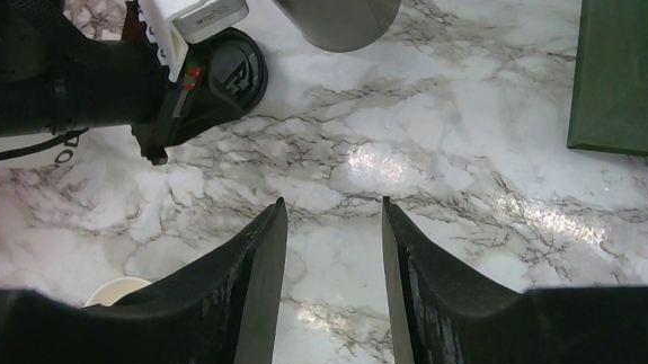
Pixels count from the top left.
Prompt: Fingertips to the green bag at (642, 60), what's the distance, in m?
Response: Around 0.149 m

